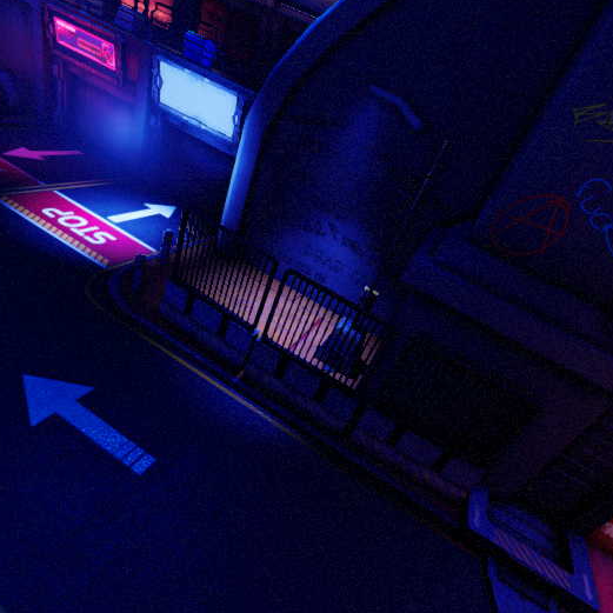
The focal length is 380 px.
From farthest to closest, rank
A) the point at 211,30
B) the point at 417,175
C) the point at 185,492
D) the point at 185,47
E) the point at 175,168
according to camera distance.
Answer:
the point at 211,30 > the point at 175,168 > the point at 185,47 > the point at 417,175 > the point at 185,492

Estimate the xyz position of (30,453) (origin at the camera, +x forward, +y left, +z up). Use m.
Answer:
(5.97, 4.23, -2.26)

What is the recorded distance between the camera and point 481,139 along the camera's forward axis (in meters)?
8.52

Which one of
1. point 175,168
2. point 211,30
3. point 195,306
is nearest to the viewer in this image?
point 195,306

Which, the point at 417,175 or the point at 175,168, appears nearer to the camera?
the point at 417,175

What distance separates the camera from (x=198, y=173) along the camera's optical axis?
1517 cm

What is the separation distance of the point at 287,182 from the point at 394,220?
3.33 meters

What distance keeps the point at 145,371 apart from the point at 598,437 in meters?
8.97

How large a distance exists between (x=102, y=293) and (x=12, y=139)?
10.2 metres

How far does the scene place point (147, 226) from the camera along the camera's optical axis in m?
12.8

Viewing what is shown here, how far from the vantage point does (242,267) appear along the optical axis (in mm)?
12327

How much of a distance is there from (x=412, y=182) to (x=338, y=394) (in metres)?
5.69

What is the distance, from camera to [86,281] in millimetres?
9577

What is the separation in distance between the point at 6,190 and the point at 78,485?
405 inches

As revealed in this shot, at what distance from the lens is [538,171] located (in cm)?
586

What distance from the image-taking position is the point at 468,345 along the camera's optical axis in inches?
274

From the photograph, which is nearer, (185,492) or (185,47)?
(185,492)

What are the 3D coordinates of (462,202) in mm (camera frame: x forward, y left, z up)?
(9175, -3898, 2565)

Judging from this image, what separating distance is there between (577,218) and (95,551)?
8633 mm

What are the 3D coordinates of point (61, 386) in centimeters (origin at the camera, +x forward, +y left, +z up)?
(705, 445, -146)

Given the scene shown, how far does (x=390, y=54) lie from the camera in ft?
28.5

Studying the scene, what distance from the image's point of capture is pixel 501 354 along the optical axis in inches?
266

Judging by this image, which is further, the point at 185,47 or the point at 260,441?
the point at 185,47
